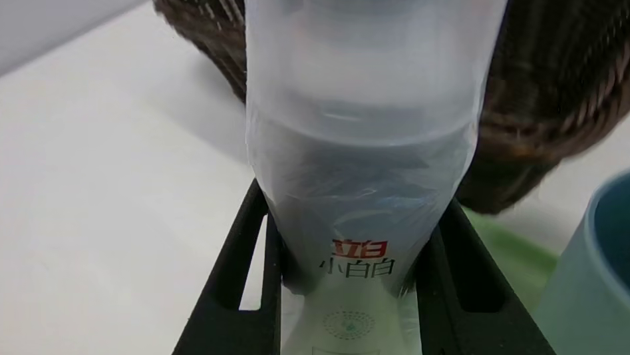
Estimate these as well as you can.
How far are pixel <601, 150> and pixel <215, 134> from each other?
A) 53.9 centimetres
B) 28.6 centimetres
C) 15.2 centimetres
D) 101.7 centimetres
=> B)
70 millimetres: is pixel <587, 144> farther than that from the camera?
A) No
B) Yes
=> B)
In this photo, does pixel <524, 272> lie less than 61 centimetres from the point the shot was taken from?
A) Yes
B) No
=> A)
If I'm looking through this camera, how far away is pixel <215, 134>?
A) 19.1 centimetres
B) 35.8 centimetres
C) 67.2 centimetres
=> B)
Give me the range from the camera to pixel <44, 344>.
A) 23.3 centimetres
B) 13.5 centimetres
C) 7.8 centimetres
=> A)
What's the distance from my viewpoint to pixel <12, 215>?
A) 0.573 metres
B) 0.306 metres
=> B)
